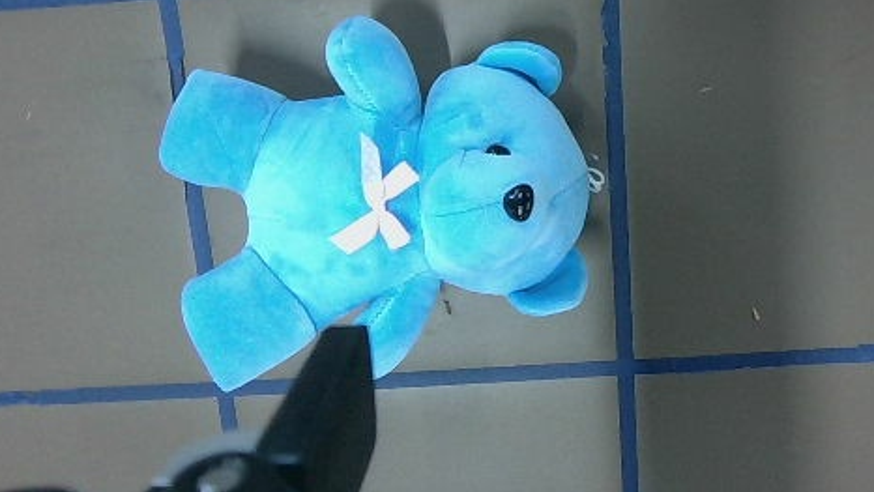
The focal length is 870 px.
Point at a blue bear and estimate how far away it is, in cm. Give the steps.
Location: (399, 201)
Edges: (326, 43), (416, 336)
Apparent size = sqrt((416 - 326)^2 + (336 - 43)^2) = 307 px
Real size ≈ 15.1 cm
Distance = focal length * real size / apparent size = 870 * 15.1 / 307 = 42.8 cm
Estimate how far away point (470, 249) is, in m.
0.40
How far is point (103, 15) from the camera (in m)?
0.46
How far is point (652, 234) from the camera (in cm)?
48.1
